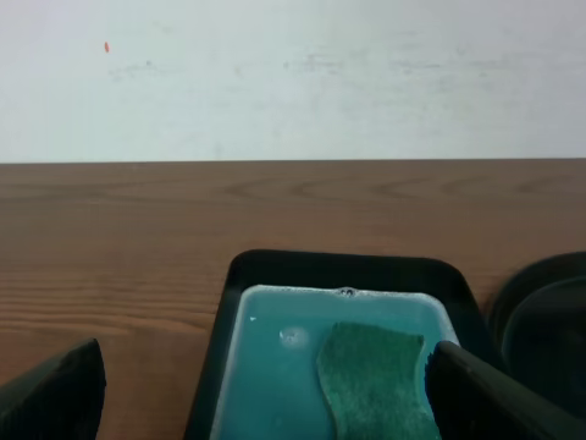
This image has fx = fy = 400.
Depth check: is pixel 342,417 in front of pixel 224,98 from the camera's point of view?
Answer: yes
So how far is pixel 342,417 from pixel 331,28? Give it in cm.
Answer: The distance is about 47.3 cm.
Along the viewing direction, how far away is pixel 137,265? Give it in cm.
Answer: Close to 38.1 cm.
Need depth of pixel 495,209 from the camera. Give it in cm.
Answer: Maybe 50.6 cm.
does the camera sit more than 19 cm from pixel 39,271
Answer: yes
